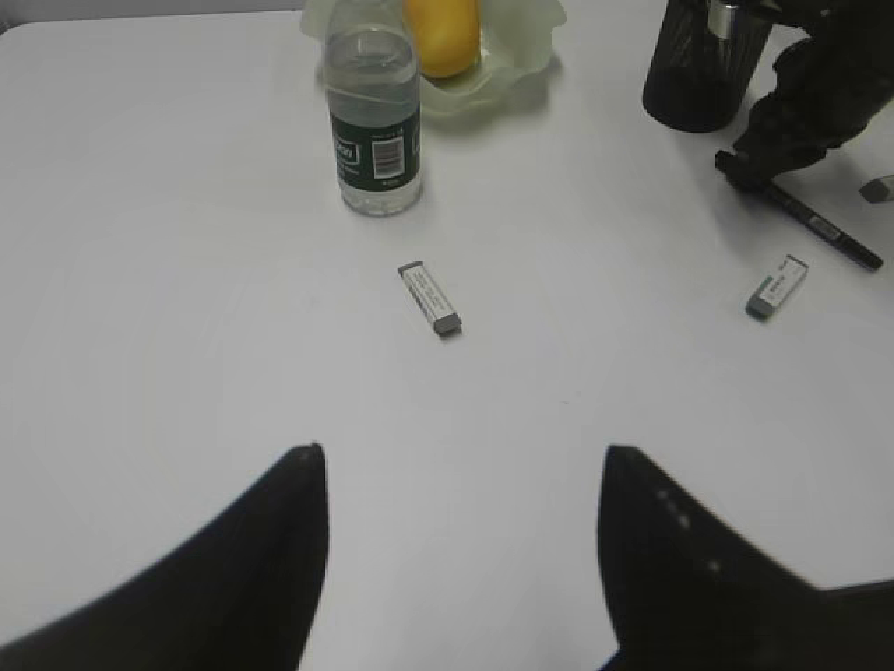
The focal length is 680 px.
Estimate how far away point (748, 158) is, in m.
0.47
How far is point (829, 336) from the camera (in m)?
0.43
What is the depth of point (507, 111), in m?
0.56
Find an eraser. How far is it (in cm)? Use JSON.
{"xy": [774, 290], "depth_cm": 43.8}
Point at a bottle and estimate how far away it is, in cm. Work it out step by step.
Location: (370, 62)
Endpoints: (329, 108), (419, 106)
Span in pixels = √((419 - 329)² + (108 - 106)²) = 90 px
True span ≈ 5.5 cm
Depth = focal length · true span / span in pixels = 680 · 5.5 / 90 = 41.6 cm
